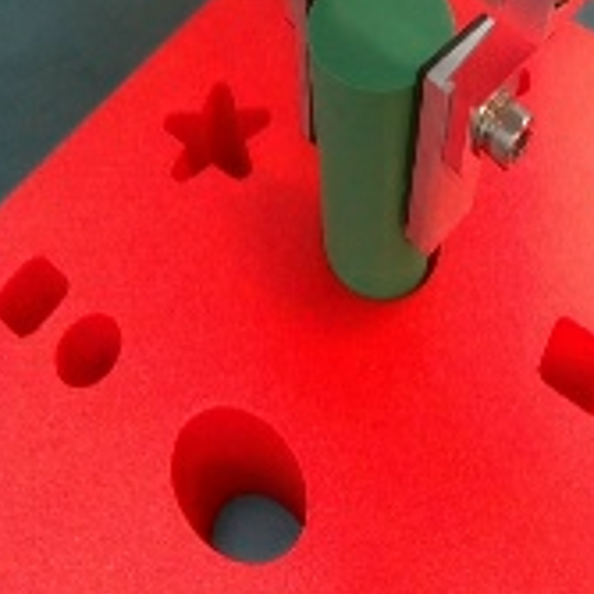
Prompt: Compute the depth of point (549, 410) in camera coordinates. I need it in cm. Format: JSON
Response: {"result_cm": 13.8}

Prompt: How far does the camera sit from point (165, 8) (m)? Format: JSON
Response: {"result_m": 0.274}

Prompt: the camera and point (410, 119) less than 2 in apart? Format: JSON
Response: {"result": false}

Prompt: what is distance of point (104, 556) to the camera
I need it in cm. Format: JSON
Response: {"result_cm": 13.0}

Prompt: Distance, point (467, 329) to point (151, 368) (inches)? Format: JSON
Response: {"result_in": 3.4}

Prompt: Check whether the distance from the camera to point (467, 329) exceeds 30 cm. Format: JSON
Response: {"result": false}

